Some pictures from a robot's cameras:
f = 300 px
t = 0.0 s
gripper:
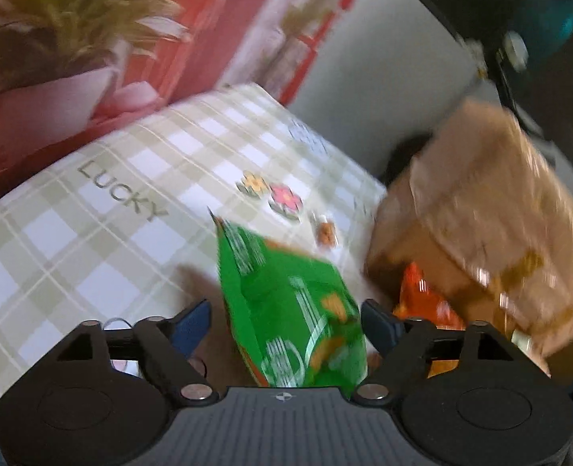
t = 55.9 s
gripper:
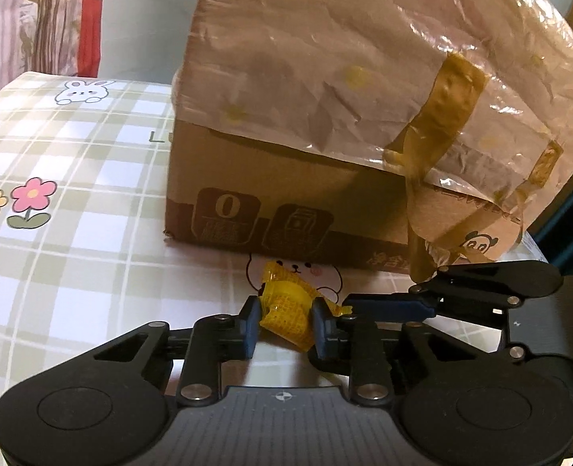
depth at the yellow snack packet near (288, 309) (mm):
156
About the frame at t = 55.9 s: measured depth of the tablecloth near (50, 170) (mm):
182
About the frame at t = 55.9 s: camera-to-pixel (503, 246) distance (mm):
221
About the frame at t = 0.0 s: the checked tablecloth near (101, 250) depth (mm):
166
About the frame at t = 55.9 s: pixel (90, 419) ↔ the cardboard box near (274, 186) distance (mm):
133
